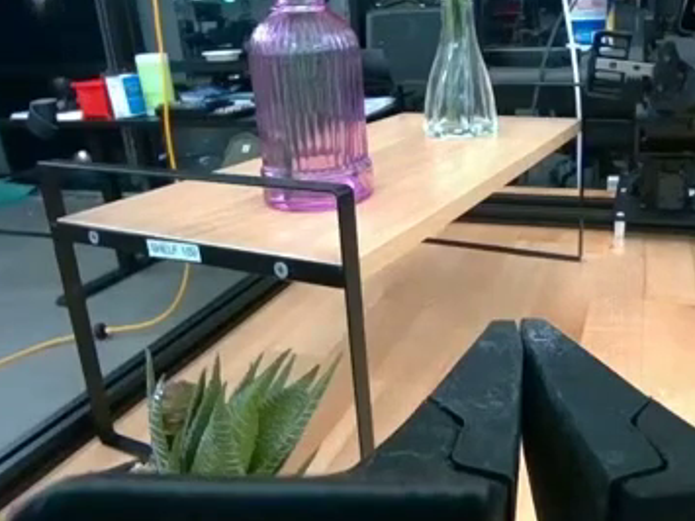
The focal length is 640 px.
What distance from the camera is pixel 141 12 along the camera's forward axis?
3918mm

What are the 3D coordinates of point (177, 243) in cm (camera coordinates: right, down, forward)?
(-8.4, -0.9, 33.7)

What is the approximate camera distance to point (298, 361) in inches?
19.89

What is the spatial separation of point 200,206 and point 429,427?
13.84 inches

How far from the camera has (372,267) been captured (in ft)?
0.957

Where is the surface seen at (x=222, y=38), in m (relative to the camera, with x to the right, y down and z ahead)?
(-0.712, -1.291, 3.778)

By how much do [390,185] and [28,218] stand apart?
4534mm

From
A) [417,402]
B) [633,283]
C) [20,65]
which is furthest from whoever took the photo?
[20,65]

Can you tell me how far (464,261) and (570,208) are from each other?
183 millimetres

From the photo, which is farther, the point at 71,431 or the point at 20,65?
the point at 20,65

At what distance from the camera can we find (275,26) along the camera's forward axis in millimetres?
356

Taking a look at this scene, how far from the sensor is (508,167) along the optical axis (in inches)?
16.95

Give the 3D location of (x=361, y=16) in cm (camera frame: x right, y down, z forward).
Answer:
(7.8, -128.2, 332.0)

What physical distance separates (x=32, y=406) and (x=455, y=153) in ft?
7.137

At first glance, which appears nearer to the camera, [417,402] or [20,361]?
[417,402]

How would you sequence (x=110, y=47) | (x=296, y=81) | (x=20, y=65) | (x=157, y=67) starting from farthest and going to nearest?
(x=20, y=65), (x=110, y=47), (x=157, y=67), (x=296, y=81)

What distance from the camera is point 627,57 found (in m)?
0.526

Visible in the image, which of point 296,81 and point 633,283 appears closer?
point 296,81

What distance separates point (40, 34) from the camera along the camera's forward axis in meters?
4.271

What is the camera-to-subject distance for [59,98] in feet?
8.718

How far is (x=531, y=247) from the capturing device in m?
0.680

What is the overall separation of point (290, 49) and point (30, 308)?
3032 millimetres

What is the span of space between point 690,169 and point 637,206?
72 mm
